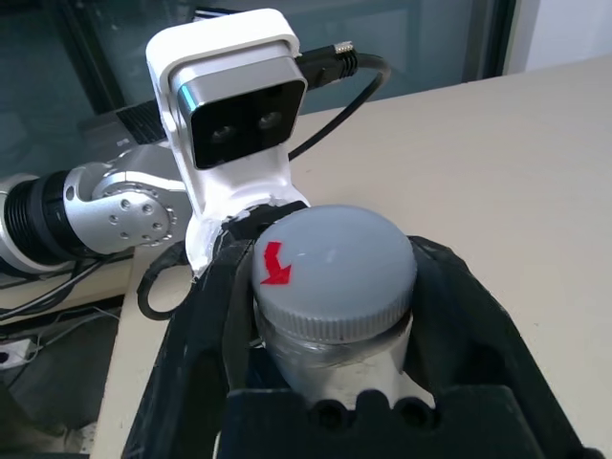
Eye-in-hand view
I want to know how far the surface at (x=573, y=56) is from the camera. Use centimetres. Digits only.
139
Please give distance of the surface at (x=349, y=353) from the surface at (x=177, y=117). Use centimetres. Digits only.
10
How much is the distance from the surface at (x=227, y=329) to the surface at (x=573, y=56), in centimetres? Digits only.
181
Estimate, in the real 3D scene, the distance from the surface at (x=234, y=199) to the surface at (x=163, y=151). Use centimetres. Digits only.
9
